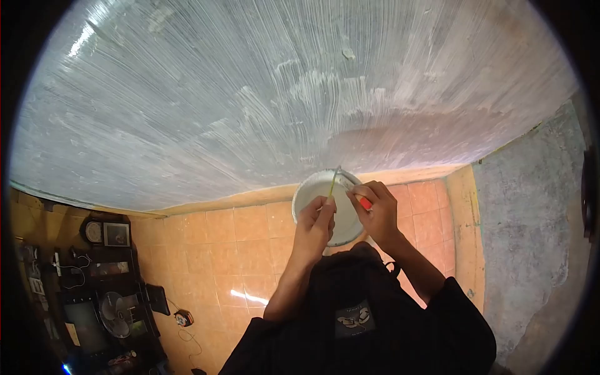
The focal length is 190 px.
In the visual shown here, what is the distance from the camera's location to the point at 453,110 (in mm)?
417

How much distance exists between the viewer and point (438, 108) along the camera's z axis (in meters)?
0.422

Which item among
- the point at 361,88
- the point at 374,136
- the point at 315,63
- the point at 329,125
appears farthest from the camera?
the point at 374,136

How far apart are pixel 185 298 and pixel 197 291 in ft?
0.618

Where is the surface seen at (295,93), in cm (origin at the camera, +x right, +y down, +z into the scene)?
(-1.6, -20.7, 35.8)

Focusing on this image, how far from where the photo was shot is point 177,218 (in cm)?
160.3

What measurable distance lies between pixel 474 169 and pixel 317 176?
4.518 feet

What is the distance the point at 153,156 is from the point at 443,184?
2.023m

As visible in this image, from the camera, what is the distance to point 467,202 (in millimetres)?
1163

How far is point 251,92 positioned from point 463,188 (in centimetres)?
166.5

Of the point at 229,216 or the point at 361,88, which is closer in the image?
the point at 361,88

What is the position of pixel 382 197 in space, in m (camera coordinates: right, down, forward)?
(0.137, 0.007, 0.315)

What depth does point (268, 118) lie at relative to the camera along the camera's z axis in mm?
437

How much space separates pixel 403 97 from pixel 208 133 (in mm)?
508

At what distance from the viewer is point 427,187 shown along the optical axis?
4.738ft

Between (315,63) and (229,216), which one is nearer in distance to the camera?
(315,63)

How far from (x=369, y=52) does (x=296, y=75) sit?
0.142 metres

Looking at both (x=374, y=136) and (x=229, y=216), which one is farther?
(x=229, y=216)

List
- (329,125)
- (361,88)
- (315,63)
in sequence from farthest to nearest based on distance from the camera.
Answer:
(329,125)
(361,88)
(315,63)

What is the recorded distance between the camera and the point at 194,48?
0.635 ft

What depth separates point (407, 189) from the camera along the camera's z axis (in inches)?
57.42

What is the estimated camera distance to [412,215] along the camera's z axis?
142.7cm

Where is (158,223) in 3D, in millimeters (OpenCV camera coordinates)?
(-1539, 314, 1590)
